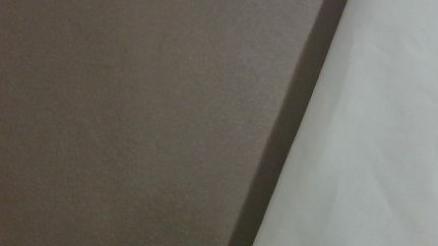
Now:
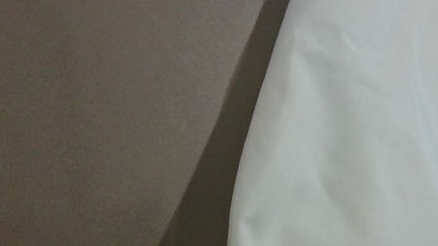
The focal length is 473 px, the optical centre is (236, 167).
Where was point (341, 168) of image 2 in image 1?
[395, 174]
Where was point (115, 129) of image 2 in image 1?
[172, 123]
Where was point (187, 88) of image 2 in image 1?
[244, 85]
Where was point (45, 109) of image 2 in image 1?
[104, 99]
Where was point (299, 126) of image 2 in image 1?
[354, 129]
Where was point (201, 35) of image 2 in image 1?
[260, 30]
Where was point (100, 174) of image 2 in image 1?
[155, 168]
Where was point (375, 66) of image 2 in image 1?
[432, 71]
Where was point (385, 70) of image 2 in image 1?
out of view
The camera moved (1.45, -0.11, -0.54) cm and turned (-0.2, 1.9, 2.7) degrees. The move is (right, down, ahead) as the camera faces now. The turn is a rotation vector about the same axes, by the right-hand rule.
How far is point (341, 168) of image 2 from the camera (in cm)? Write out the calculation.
Same point in image 1: (395, 174)
Lens distortion: small
Corrected for the turn = (395, 174) rotated by (0.2, -1.9, -2.7) degrees = (378, 165)
Shift in x = 378 - 341 = 37 px
Pixels from centre = 378 - 236 = 142 px
Depth = (focal length × move right - pixels from centre × move ahead) / shift = (473 × 1.45 - 142 × (-0.54)) / 37 = (685.85 - (-76.68)) / 37 = 762.53 / 37 = 20.6 cm
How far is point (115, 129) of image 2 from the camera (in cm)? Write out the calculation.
Same point in image 1: (172, 123)
Lens distortion: small
Corrected for the turn = (172, 123) rotated by (0.2, -1.9, -2.7) degrees = (154, 125)
Shift in x = 154 - 115 = 39 px
Pixels from centre = 154 - 236 = -82 px
Depth = (focal length × move right - pixels from centre × move ahead) / shift = (473 × 1.45 - (-82) × (-0.54)) / 39 = (685.85 - 44.28) / 39 = 641.57 / 39 = 16.5 cm
